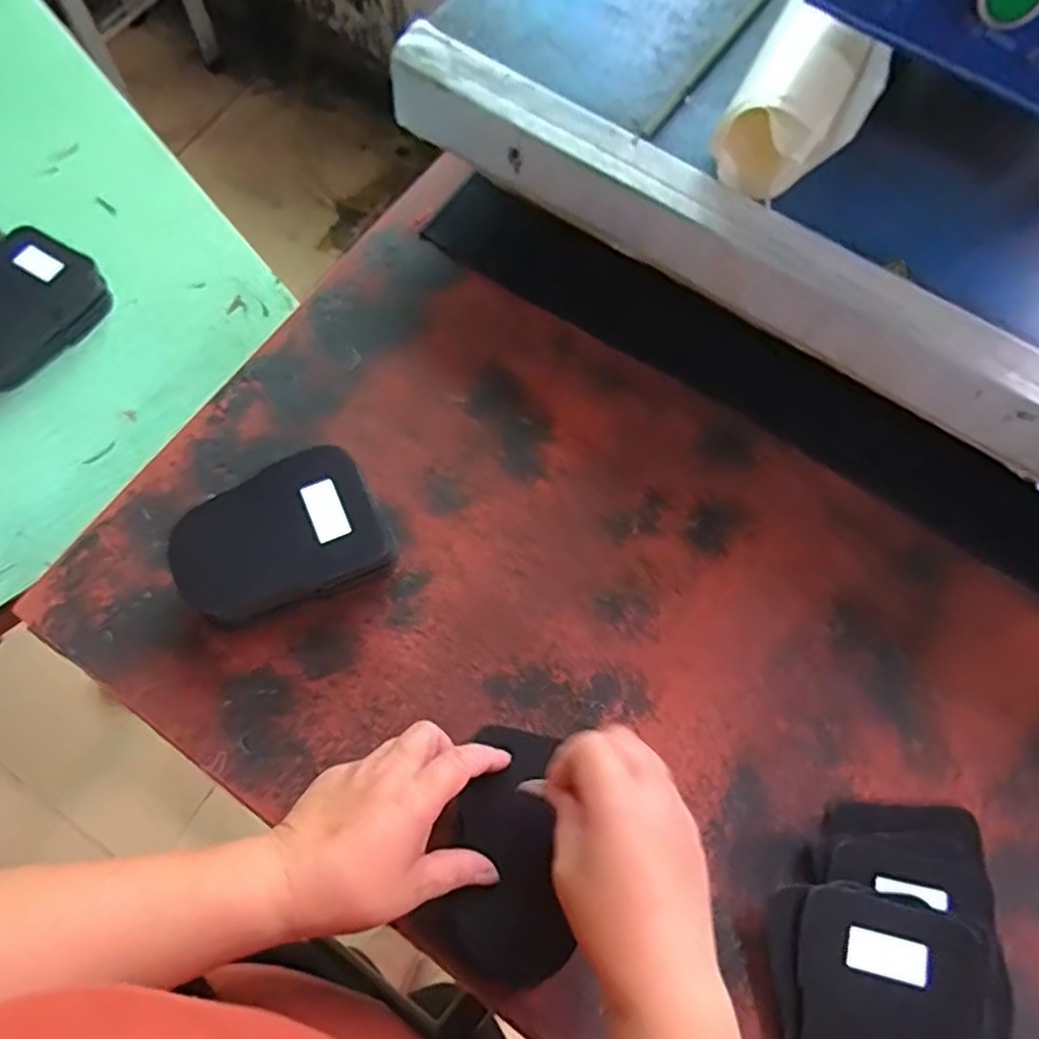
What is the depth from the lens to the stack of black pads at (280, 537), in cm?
48.3
